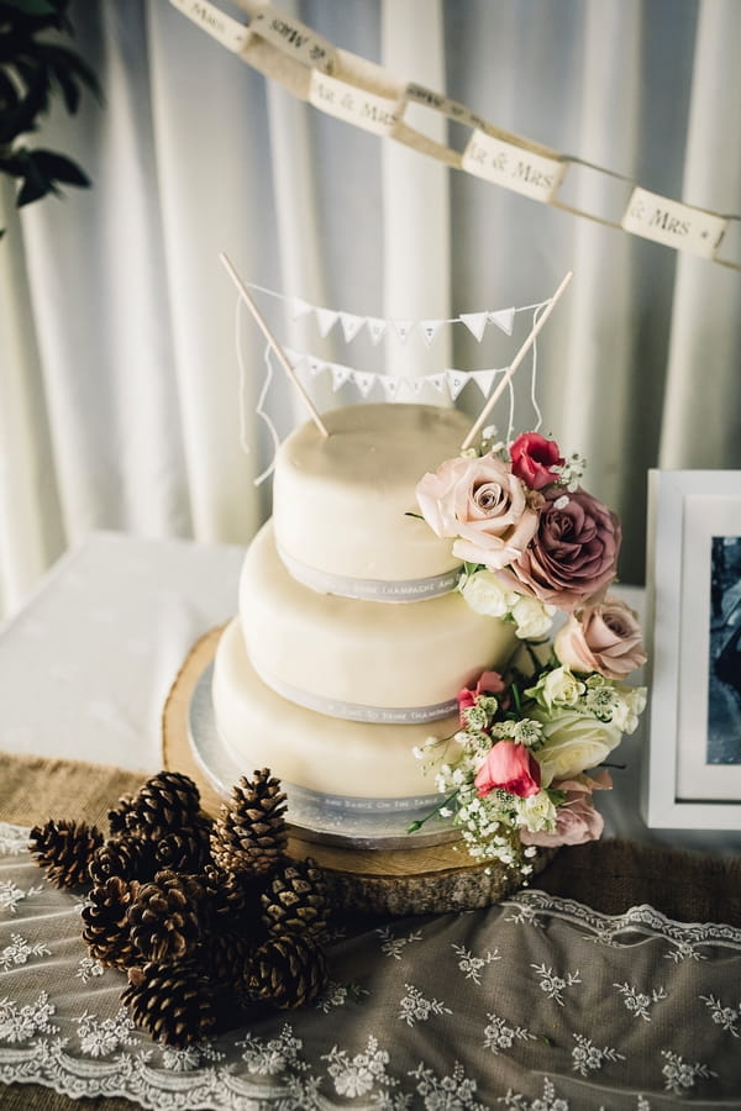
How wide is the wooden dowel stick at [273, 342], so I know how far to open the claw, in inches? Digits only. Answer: 0.2
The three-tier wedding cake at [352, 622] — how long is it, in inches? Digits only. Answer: 12.4
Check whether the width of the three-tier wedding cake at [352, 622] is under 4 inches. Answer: No
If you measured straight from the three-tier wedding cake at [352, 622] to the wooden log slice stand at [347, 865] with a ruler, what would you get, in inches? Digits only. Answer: 7.1
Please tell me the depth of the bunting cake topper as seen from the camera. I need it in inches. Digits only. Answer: 44.8
